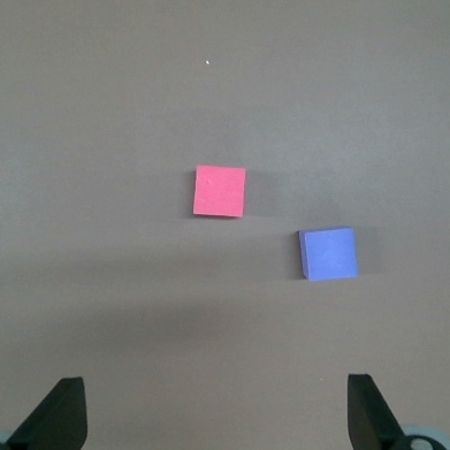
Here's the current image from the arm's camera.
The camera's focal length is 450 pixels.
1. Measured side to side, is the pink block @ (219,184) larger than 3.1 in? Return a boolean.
False
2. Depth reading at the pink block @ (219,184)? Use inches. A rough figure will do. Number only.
21
